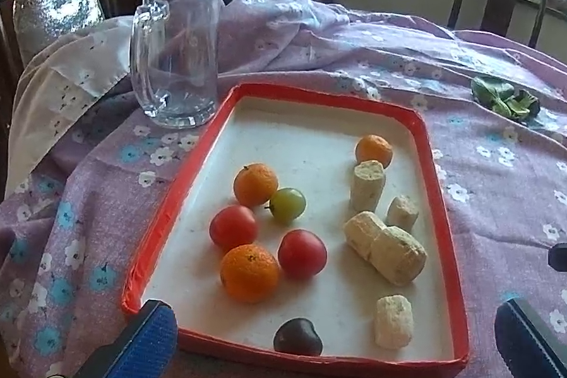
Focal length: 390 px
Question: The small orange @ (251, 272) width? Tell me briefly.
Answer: Around 36 mm, I'd say.

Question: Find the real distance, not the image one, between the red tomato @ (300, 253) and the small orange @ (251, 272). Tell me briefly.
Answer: Roughly 37 mm in a straight line.

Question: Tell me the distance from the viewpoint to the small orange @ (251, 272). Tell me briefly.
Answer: Its depth is about 225 mm.

